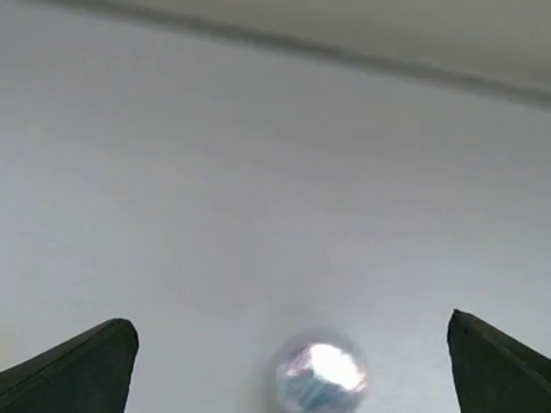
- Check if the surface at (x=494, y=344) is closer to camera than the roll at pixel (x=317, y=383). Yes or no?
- yes
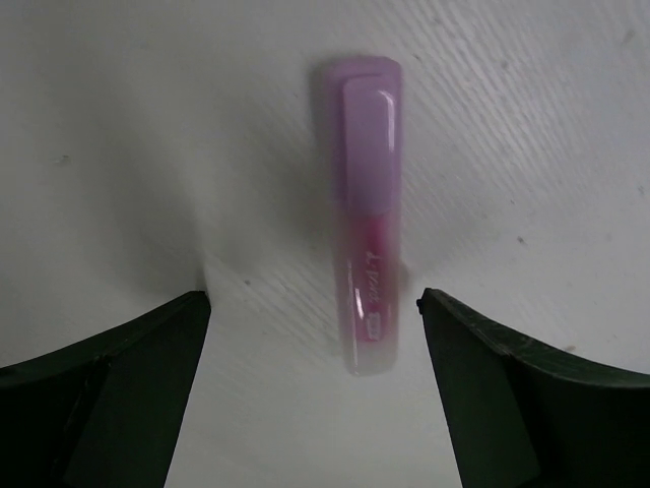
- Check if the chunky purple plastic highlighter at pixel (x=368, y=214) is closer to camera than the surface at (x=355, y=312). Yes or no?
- yes
